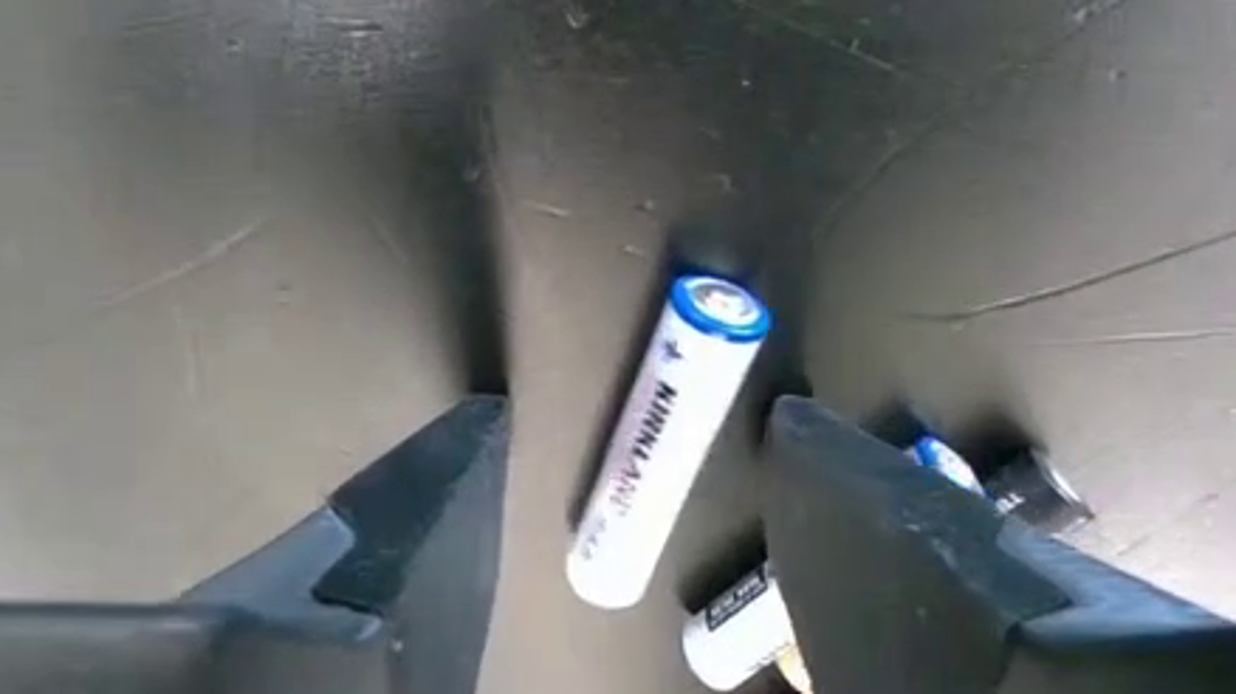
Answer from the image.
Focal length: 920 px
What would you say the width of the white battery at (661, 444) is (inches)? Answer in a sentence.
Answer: The width across the white battery at (661, 444) works out to 0.4 inches.
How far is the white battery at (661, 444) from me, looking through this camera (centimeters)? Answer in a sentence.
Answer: The white battery at (661, 444) has a depth from the camera of 10.2 centimeters.
